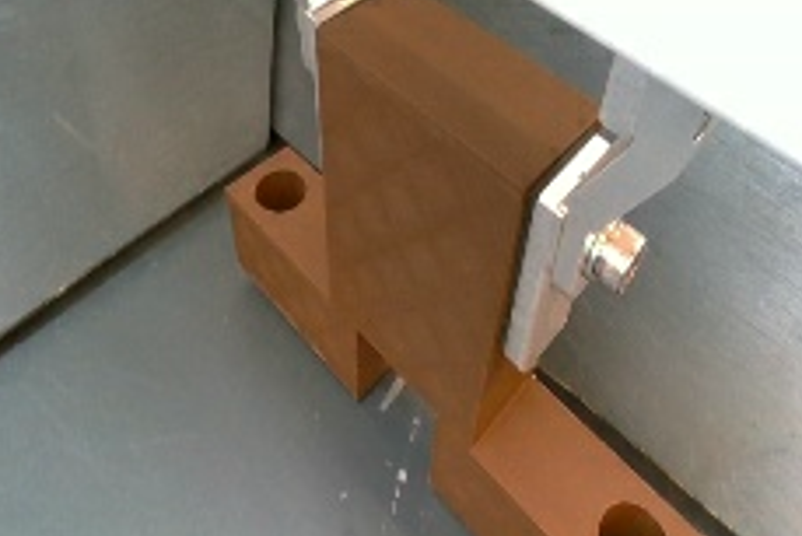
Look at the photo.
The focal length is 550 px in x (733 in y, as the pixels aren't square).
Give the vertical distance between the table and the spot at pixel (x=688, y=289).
4.0 cm
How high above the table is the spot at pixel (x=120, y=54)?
4.8 cm
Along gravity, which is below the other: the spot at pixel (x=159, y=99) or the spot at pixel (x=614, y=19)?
The spot at pixel (x=159, y=99)
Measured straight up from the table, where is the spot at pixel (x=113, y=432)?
0.0 cm
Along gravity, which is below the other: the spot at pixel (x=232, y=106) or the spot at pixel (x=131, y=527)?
The spot at pixel (x=131, y=527)
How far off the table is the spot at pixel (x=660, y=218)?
4.8 cm
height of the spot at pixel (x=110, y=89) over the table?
4.1 cm
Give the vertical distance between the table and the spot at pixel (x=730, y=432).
2.4 cm
